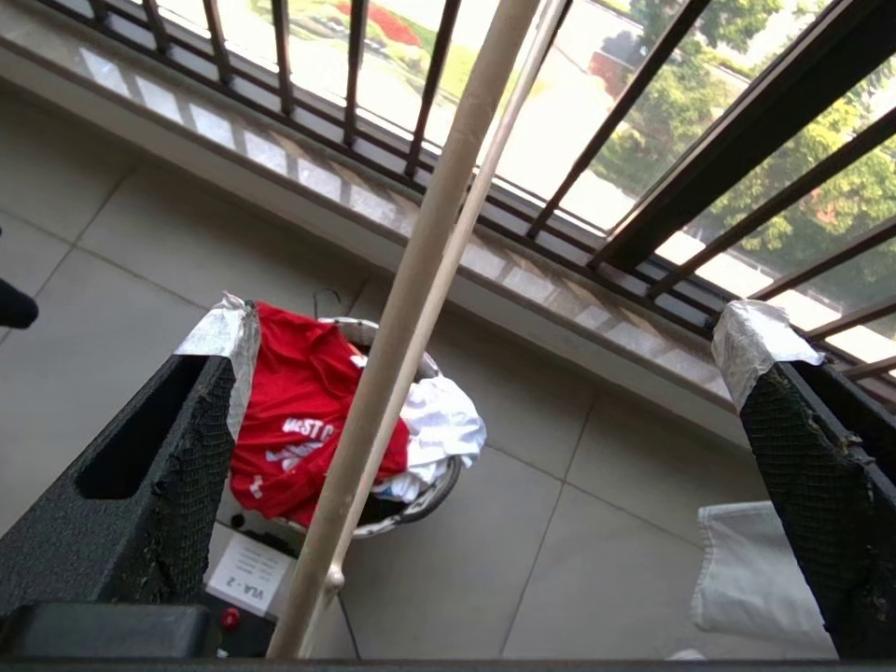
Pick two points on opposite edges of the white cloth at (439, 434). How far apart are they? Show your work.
Real span ~ 19.4 cm
Edge pixels: (416, 498), (457, 386)
Span in pixels = sqrt((457 - 416)**2 + (498 - 386)**2) = 119 px
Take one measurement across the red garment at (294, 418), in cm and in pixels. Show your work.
Real span ~ 31.5 cm
Edge pixels: (278, 516), (312, 320)
Span in pixels = sqrt((312 - 278)**2 + (516 - 320)**2) = 199 px
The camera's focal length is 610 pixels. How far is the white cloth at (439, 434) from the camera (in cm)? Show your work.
Depth = focal length * real span / span in pixels = 610 * 19.4 / 119 = 99.4 cm
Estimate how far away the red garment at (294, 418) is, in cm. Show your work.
Depth = focal length * real span / span in pixels = 610 * 31.5 / 199 = 96.6 cm
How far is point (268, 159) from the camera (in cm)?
117.6
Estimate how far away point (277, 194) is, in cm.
127.1
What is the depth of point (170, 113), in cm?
116.8
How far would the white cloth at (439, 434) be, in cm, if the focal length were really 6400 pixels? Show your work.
Depth = focal length * real span / span in pixels = 6400 * 19.4 / 119 = 1043.4 cm
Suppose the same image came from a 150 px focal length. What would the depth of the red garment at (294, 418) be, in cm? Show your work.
Depth = focal length * real span / span in pixels = 150 * 31.5 / 199 = 23.7 cm
